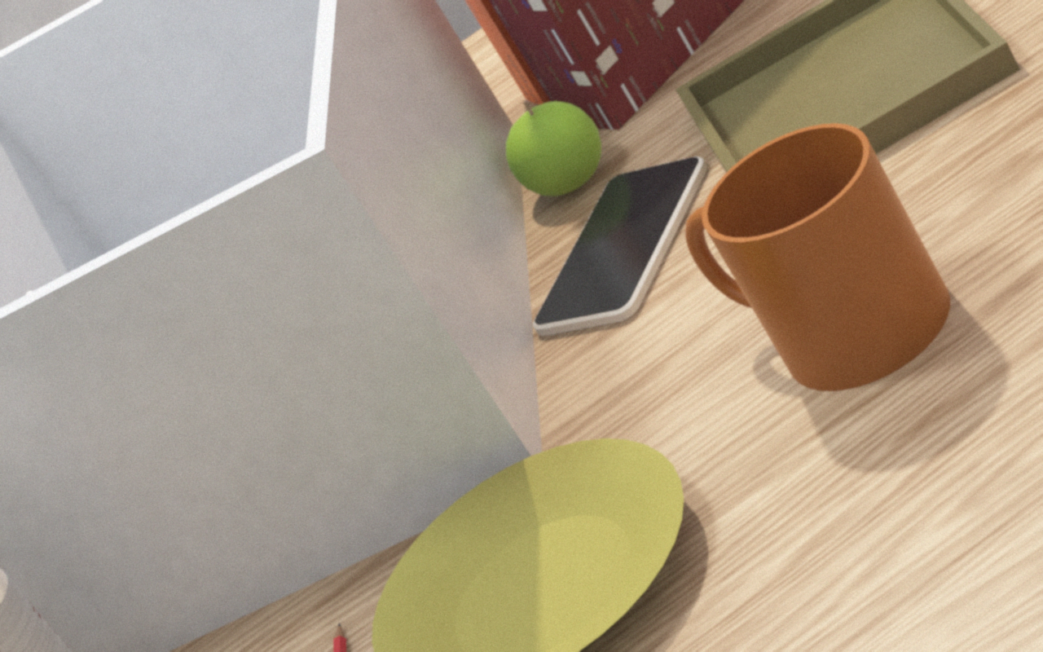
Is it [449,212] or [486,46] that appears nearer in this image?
[449,212]

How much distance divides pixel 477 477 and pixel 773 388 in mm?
165

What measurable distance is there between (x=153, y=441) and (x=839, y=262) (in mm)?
366

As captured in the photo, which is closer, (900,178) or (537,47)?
(900,178)

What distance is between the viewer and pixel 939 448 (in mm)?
1067

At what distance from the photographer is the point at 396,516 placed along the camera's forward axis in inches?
48.43

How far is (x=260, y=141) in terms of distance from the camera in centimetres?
154.6

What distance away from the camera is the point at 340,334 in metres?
1.171

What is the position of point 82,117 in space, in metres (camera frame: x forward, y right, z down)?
(1.532, -0.289, -0.137)

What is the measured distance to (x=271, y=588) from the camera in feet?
4.108

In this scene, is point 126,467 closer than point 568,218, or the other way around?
point 126,467

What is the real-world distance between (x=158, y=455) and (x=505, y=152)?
1.262 ft

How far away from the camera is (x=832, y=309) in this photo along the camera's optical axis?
1.111m

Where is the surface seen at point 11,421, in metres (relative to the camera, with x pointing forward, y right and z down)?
(1.191, -0.261, 0.049)

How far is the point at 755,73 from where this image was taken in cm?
144.2

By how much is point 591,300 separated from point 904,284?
0.246m

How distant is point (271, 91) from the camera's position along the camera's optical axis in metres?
1.527
